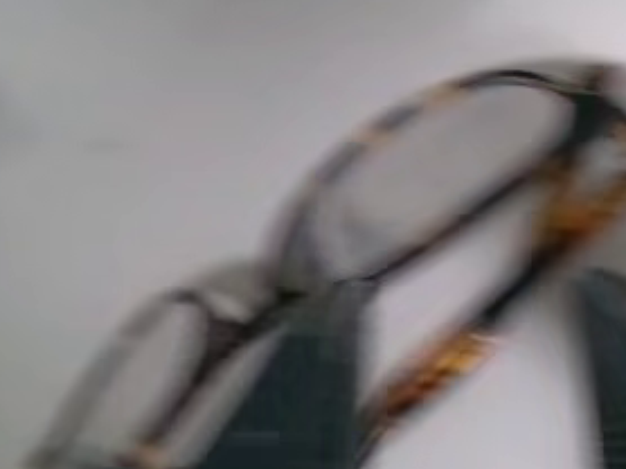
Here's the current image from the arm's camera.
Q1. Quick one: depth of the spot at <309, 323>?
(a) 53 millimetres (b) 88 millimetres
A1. b

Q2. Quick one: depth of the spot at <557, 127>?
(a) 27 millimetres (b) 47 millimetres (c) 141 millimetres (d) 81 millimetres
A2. c

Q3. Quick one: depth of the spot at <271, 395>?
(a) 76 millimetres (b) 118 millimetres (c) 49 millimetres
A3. a

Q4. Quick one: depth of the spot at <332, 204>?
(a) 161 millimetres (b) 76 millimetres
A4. a

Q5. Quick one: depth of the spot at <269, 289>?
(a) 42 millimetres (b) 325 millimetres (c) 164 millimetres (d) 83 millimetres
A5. c

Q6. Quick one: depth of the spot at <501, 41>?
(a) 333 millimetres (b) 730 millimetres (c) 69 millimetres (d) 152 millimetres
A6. d

